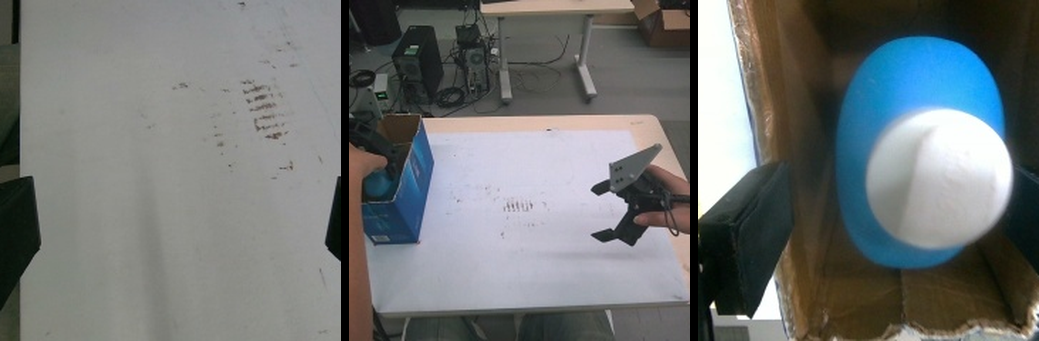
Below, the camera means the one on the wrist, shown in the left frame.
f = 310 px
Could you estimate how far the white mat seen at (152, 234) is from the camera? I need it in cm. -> 25.6 cm
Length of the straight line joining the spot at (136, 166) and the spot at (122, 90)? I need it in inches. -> 3.4 in
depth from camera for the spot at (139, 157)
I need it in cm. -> 28.3 cm
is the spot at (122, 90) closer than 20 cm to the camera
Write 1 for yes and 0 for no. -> 0
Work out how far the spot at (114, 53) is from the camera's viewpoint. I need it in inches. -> 12.9 in
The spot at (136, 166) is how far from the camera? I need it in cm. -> 27.8 cm
